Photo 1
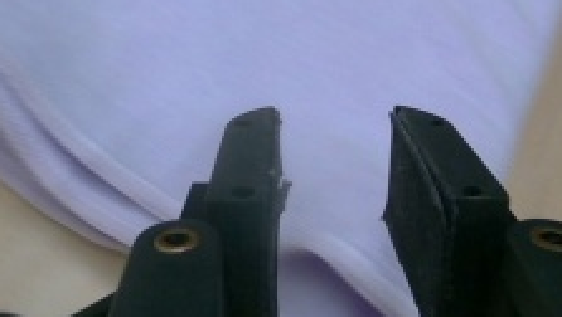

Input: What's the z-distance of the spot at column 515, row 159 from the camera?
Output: Roughly 236 millimeters.
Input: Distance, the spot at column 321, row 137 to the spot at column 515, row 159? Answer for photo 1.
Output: It's about 95 millimeters.
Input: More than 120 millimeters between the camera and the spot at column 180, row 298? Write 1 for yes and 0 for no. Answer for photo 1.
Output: 0
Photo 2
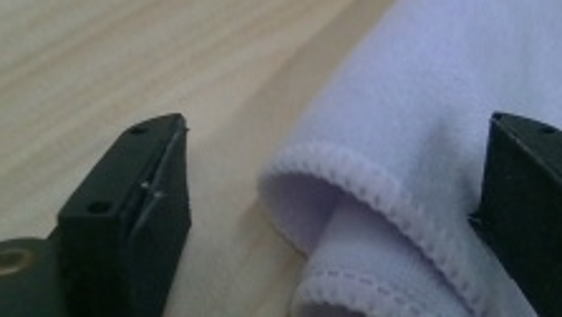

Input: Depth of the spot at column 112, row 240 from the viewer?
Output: Maybe 67 millimeters.
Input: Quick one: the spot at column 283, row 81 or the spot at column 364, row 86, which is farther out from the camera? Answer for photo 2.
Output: The spot at column 283, row 81 is further away.
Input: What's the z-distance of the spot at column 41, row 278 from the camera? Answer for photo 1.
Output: About 156 millimeters from the camera.
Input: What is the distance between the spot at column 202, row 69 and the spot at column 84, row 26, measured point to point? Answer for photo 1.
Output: Roughly 45 millimeters.
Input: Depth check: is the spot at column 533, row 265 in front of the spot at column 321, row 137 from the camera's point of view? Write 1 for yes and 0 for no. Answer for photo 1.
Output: 1
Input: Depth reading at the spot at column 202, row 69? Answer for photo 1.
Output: That's 204 millimeters.
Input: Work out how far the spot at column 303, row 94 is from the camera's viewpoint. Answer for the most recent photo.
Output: 134 millimeters or so.
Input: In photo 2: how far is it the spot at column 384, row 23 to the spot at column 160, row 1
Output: The distance is about 57 millimeters.
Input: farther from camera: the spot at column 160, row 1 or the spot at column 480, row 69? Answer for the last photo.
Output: The spot at column 160, row 1 is deeper.
